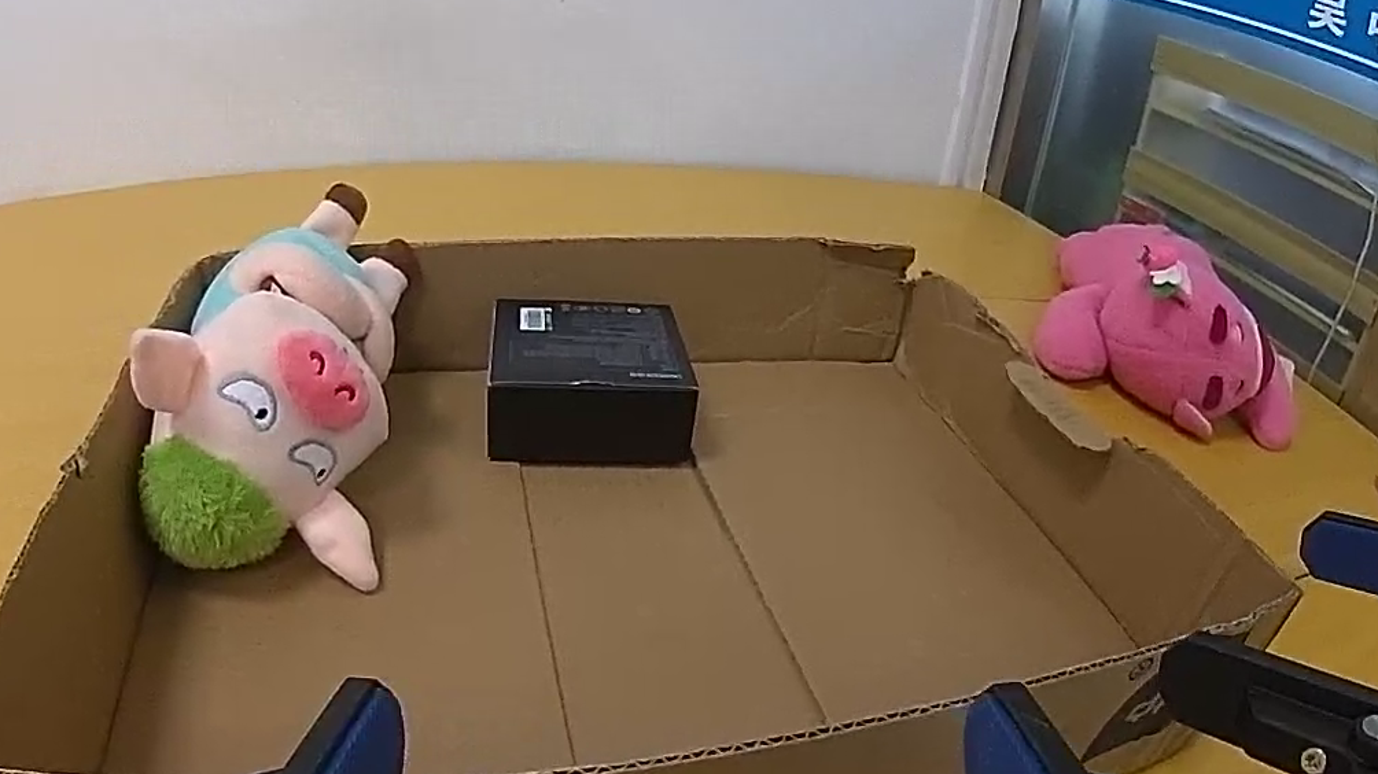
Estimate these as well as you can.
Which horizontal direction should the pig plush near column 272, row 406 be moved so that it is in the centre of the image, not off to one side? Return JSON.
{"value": "right"}
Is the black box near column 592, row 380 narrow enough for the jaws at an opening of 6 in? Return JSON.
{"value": true}
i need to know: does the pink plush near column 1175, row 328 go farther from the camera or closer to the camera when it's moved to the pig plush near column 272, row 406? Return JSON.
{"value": "closer"}
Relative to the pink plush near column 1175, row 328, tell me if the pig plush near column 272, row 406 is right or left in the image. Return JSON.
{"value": "left"}
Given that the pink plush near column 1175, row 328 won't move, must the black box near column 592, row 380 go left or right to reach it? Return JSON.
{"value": "right"}
